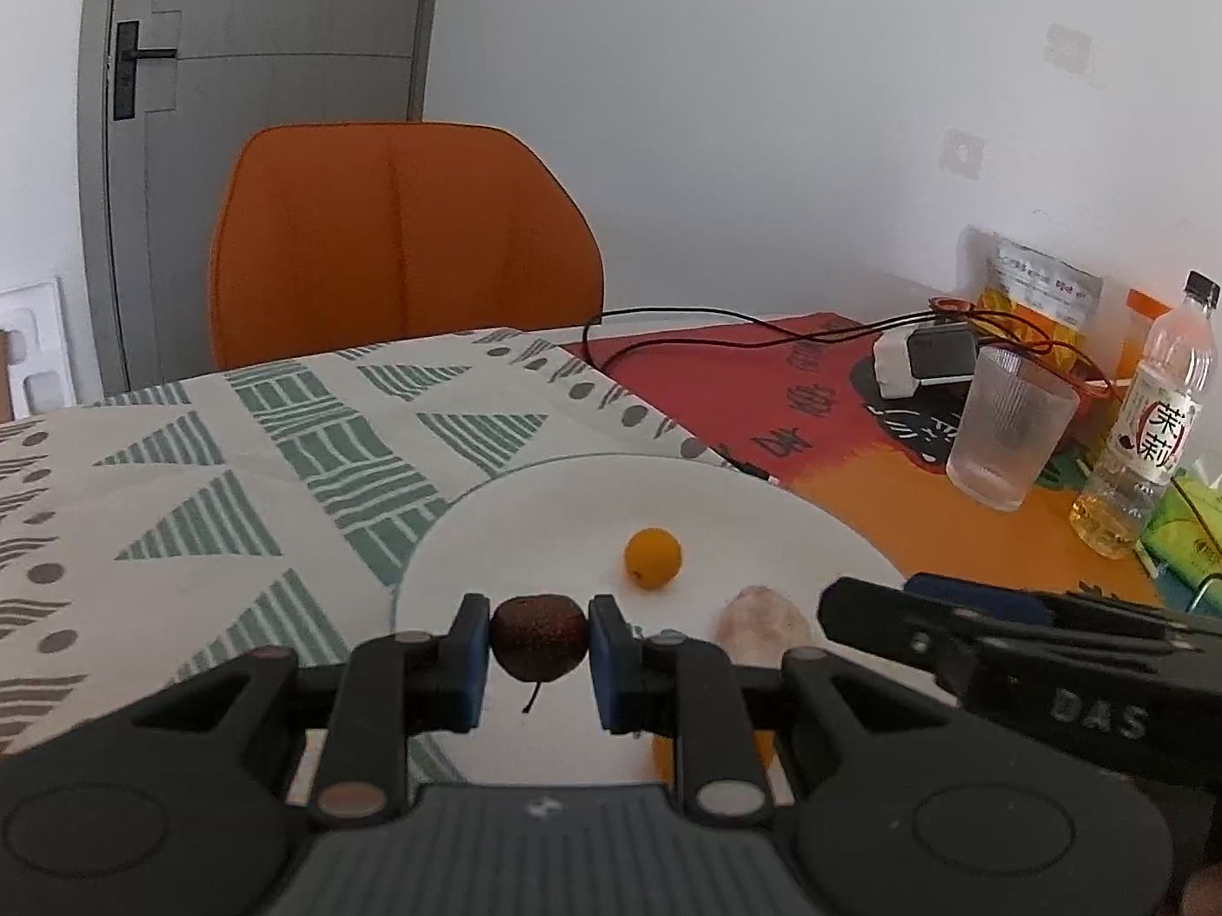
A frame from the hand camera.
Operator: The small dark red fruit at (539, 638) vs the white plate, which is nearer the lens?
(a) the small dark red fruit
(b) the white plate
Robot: a
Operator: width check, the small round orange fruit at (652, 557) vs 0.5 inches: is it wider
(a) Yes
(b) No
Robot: a
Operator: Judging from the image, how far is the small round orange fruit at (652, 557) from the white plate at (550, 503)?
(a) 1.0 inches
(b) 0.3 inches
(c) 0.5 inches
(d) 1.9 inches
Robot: d
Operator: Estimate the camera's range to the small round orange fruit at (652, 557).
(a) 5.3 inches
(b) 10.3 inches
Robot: b
